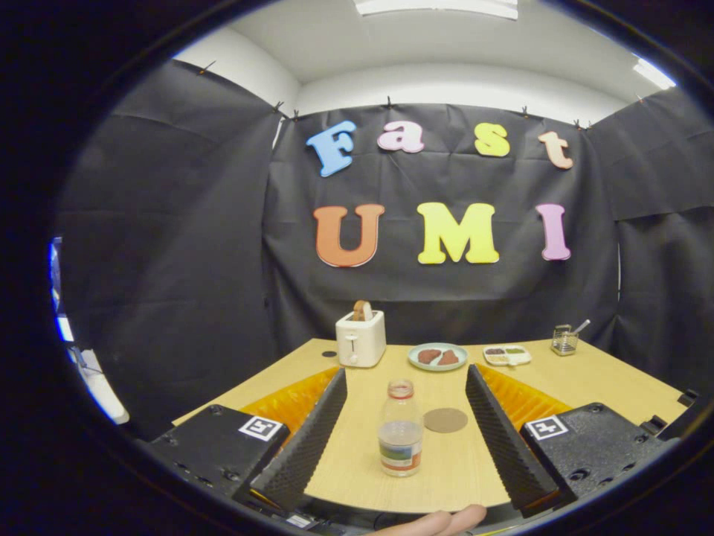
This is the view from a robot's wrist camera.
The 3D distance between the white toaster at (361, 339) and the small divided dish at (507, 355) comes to forty-nine centimetres.
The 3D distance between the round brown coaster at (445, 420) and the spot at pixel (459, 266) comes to seventy-one centimetres.
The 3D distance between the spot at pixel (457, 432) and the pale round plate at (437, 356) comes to forty-one centimetres.
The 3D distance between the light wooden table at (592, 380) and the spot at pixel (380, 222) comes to one hundred three centimetres.
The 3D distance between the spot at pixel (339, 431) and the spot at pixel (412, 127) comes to one hundred forty centimetres.
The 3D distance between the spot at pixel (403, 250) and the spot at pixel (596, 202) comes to one hundred eight centimetres.
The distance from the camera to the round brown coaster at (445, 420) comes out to thirty-eight centimetres.
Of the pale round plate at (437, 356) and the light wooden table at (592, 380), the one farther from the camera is the pale round plate.
